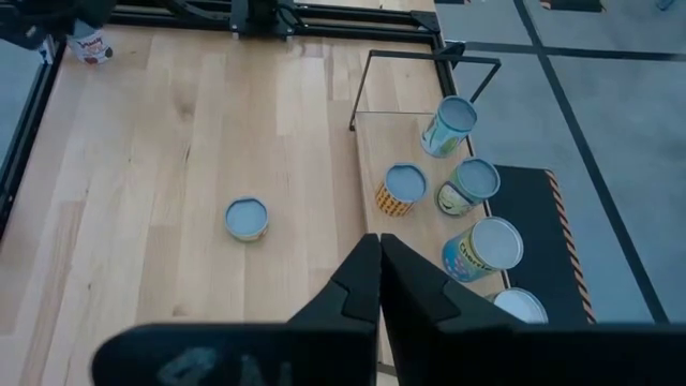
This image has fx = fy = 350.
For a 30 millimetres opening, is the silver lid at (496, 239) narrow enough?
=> no
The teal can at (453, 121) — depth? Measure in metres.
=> I'd say 0.528 metres.
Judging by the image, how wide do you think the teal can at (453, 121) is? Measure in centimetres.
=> Probably around 5.6 centimetres.
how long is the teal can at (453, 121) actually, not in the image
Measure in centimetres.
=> About 10.0 centimetres.
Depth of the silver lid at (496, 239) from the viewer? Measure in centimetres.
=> 43.7 centimetres.
